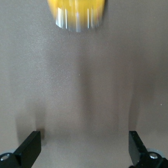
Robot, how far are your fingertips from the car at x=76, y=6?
5.1 inches
